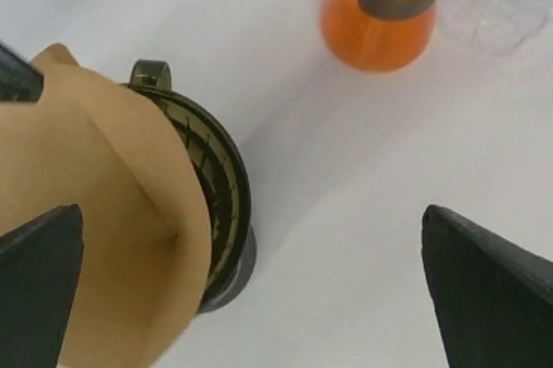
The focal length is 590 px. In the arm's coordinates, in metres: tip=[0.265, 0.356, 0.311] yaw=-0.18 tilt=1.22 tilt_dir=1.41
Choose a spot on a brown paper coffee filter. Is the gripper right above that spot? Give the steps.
Brown paper coffee filter: pixel (95, 147)
Where the gripper would land: (277, 304)
Offset right in the picture ≈ -0.071 m
Offset up in the picture ≈ 0.049 m
Picture right, in the arm's axes = (cos(yaw), sin(yaw)) = (cos(-0.18), sin(-0.18)) = (0.984, -0.179)
Picture up, in the arm's axes = (-sin(yaw), cos(yaw)) = (0.179, 0.984)
Move = offset right × picture right + offset up × picture up = -0.071 × (0.984, -0.179) + 0.049 × (0.179, 0.984) = (-0.061, 0.061) m
New position = tip + move = (0.265, 0.356) + (-0.061, 0.061) = (0.204, 0.417) m
Distance to move = √((-0.061)² + 0.061²) = 0.086 m
Lined up (within 0.02 m)? 0.086 ≥ 0.02, so no
